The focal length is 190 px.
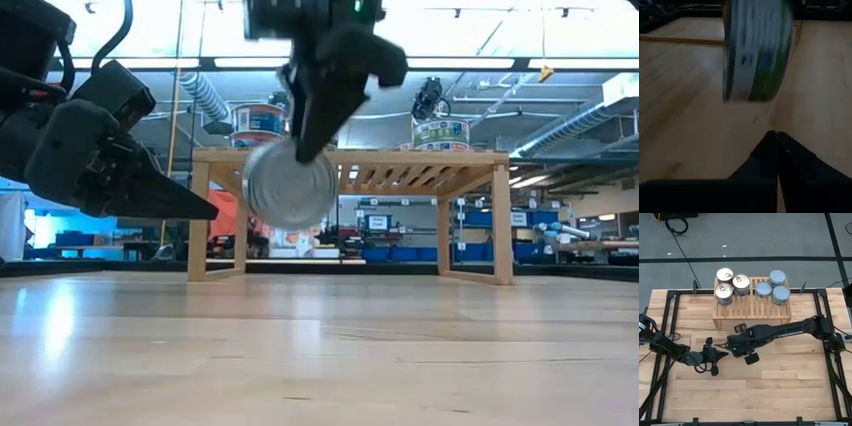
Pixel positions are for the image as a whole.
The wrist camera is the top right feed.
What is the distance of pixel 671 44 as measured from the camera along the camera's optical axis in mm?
435

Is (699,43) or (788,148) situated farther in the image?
(699,43)

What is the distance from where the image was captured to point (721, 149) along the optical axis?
18.9 cm

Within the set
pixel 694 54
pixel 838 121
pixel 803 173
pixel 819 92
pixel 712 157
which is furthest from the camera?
pixel 694 54

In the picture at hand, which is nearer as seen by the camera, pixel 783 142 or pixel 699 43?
pixel 783 142

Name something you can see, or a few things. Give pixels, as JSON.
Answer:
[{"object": "held tin", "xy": [755, 53]}]

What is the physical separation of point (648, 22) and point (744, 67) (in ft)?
1.694

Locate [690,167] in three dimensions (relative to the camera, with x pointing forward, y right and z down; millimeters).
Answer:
(177, -49, 55)

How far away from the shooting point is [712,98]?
25.9cm

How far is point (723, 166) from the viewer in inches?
6.83

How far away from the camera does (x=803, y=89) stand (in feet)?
0.850

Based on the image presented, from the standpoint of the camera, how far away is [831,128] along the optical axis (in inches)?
7.79

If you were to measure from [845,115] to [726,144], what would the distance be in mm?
138

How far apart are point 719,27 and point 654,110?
34.8cm

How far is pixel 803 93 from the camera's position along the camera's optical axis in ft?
0.826

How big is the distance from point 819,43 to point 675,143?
13.16 inches

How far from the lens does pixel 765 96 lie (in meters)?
0.133

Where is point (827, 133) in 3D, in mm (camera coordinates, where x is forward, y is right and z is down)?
(192, 85, 28)
